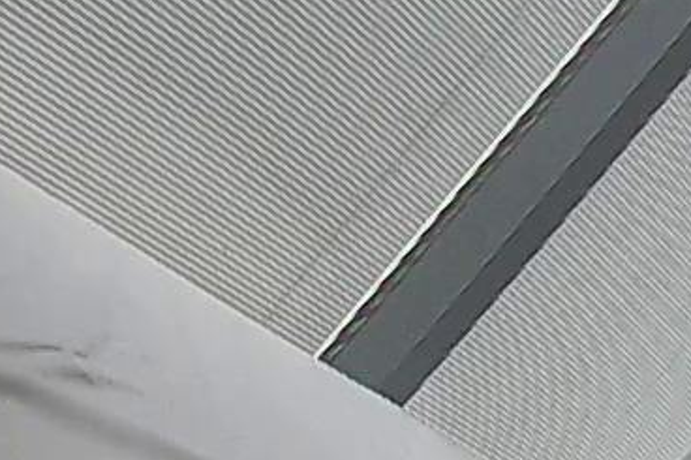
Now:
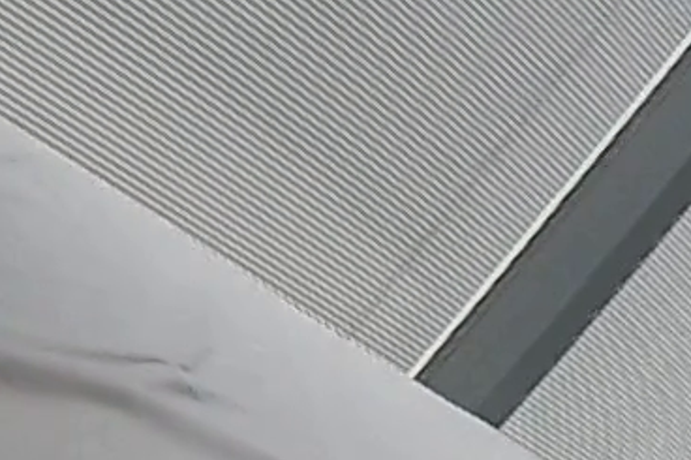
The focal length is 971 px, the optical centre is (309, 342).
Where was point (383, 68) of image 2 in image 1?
[289, 56]
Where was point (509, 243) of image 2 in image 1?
[413, 225]
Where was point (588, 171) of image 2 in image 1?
[491, 156]
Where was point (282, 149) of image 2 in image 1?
[189, 134]
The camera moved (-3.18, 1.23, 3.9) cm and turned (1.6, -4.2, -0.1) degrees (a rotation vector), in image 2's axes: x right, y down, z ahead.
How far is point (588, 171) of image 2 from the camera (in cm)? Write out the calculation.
In image 1: (491, 156)
Lens distortion: too large to triangulate
Depth: about 147.7 cm
